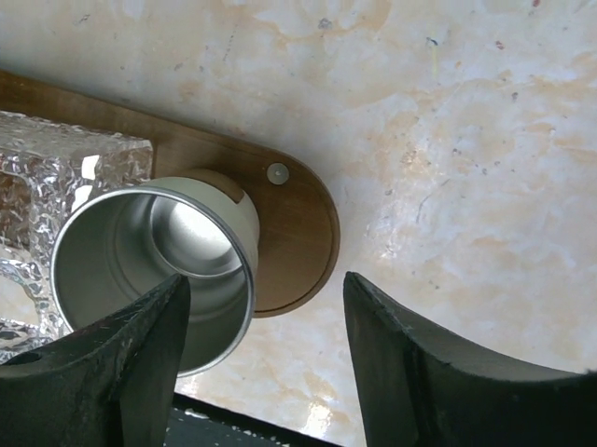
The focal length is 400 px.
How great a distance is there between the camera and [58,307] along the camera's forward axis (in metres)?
0.15

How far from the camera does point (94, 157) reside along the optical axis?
157 mm

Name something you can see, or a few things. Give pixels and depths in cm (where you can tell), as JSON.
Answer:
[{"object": "glass holder", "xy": [22, 178]}, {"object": "metal cup", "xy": [153, 262], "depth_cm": 19.1}]

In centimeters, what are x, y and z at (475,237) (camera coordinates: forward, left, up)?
(24.8, -10.6, -0.9)

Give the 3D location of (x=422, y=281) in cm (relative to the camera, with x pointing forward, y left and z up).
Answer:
(25.7, -7.7, -3.7)

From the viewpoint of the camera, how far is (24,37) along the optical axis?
0.23 m

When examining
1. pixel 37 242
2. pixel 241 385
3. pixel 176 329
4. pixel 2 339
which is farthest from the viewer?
pixel 241 385

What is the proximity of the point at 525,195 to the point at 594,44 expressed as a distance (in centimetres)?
8.4

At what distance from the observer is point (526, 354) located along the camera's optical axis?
0.27m

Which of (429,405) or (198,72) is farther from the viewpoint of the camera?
(198,72)

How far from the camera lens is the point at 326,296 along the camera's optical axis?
10.39 inches

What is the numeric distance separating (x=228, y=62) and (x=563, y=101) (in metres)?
0.19

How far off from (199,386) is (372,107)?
0.735 ft

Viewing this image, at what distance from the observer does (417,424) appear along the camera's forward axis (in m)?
0.08

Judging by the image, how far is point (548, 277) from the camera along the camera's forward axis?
25.2 centimetres

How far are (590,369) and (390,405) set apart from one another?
0.810 ft

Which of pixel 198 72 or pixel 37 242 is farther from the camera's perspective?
pixel 198 72

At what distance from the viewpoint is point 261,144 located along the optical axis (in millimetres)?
239
